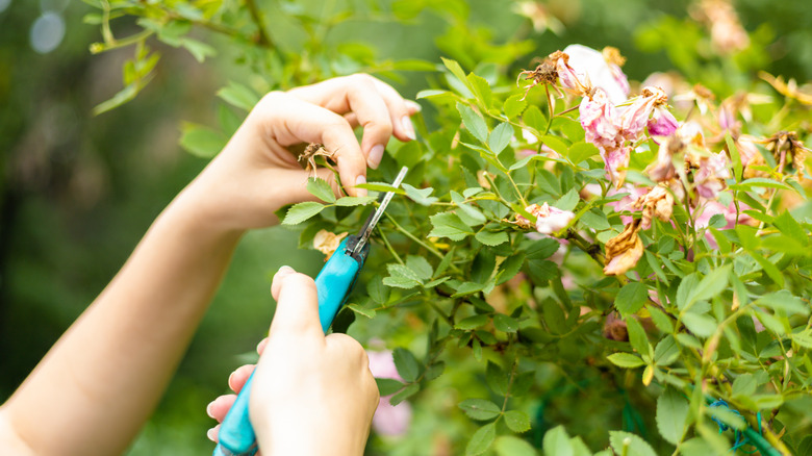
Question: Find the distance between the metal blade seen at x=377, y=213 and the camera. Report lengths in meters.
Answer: 0.40 meters

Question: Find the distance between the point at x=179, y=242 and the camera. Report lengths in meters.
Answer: 0.56 meters

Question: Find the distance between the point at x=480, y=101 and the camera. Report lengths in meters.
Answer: 0.39 meters

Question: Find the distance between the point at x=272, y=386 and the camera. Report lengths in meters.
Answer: 0.33 meters

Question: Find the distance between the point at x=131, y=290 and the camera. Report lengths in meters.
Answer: 0.59 meters

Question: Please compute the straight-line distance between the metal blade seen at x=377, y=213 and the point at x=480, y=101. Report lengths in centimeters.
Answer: 9 centimeters

